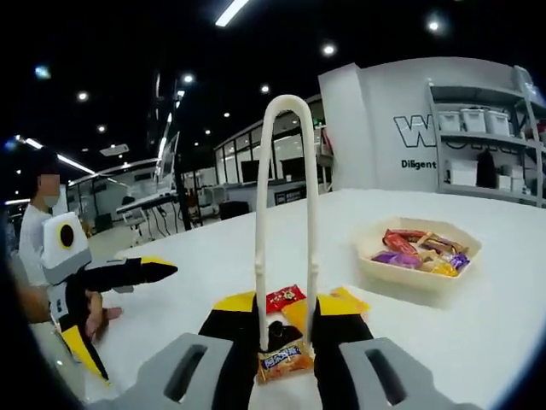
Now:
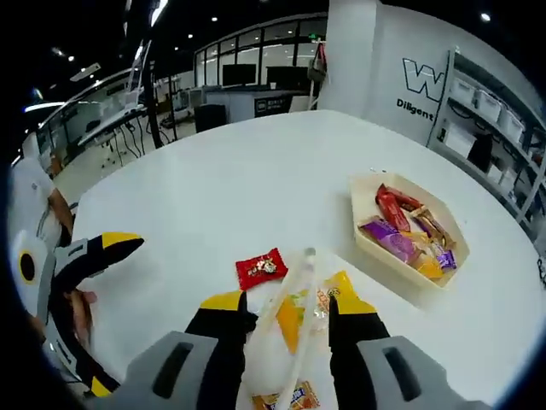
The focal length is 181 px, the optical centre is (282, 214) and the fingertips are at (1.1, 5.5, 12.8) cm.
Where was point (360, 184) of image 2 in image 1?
[366, 232]
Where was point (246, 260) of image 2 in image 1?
[269, 293]
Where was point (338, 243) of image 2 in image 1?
[350, 277]
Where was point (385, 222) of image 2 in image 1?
[391, 252]
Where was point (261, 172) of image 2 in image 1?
[282, 240]
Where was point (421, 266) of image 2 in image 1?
[430, 269]
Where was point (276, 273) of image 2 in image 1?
[295, 299]
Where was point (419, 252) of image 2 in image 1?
[426, 260]
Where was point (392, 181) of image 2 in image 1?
[397, 224]
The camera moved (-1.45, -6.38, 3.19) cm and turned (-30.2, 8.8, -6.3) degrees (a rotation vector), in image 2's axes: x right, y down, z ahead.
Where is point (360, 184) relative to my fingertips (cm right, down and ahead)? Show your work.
Match in image 1: (366, 232)
Lens distortion: too large to triangulate
Depth ≈ 25.2 cm
Right of the camera ≈ 11.7 cm
Down from the camera ≈ -4.4 cm
Offset = (right, down, depth) - fingertips = (11.7, -4.4, 25.2) - (1.1, 5.5, 12.8) = (10.6, -9.9, 12.4) cm
Is that point where the fingertips would close? no
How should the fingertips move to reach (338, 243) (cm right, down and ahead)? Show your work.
Match in image 1: (350, 277)
Lens distortion: too large to triangulate
Depth ≈ 19.6 cm
Right of the camera ≈ 6.3 cm
Down from the camera ≈ 3.3 cm
Offset = (right, down, depth) - fingertips = (6.3, 3.3, 19.6) - (1.1, 5.5, 12.8) = (5.2, -2.2, 6.8) cm
Is that point where the fingertips would close? no
